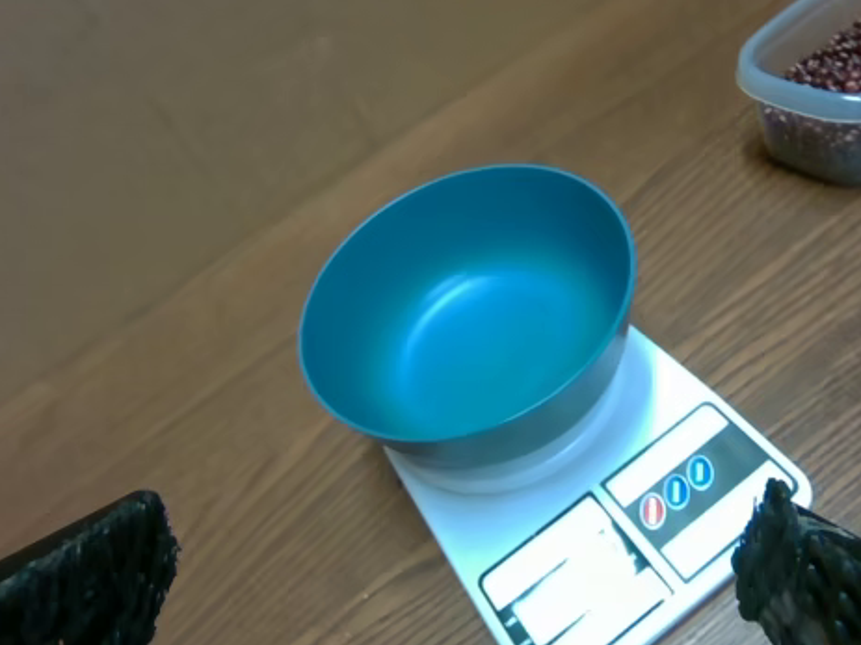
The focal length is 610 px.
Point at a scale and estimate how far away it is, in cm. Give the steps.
Pixel: (588, 528)
Edges: (461, 579), (741, 417)
Size in the image = √((741 - 461)² + (579 - 417)²) = 323 px
Physical size ≈ 15.4 cm
Depth = focal length · physical size / size in the image = 610 · 15.4 / 323 = 29.1 cm
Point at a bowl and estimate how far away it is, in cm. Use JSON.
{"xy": [463, 331], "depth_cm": 35.4}
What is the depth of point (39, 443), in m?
0.489
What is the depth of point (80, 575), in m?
0.075
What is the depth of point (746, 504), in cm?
26.7
